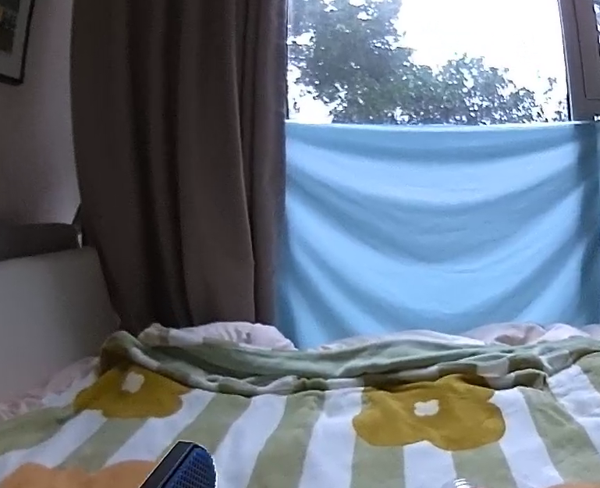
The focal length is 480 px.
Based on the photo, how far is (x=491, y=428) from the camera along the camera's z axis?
691mm

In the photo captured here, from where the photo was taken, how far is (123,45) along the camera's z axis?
122.9 cm

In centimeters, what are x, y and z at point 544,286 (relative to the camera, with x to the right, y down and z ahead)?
(70.3, 10.9, 126.6)

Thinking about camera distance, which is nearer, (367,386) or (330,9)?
(367,386)

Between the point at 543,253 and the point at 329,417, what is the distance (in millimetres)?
852

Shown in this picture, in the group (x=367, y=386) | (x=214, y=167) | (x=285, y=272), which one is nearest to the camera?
(x=367, y=386)

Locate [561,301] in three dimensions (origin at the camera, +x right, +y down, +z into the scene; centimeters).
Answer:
(76.1, 15.6, 126.2)

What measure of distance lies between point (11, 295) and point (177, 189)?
487mm

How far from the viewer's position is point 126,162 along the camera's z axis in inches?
48.99

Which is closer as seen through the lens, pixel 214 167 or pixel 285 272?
pixel 214 167

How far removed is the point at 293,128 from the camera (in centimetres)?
132.1

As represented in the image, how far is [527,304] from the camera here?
1.27 meters

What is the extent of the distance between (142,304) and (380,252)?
66.4 centimetres

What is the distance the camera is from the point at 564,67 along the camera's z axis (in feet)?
4.13

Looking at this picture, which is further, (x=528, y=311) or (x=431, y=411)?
(x=528, y=311)

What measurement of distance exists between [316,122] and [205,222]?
43.2 cm

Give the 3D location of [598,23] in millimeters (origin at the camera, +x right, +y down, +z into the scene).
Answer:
(871, -749, 1204)

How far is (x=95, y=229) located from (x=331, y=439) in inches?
34.86

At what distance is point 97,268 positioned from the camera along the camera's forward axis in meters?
1.25

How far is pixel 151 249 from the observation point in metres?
1.26

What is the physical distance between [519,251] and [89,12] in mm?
1470

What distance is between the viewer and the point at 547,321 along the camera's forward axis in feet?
4.15

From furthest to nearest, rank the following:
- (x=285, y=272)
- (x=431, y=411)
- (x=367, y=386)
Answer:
(x=285, y=272) → (x=367, y=386) → (x=431, y=411)
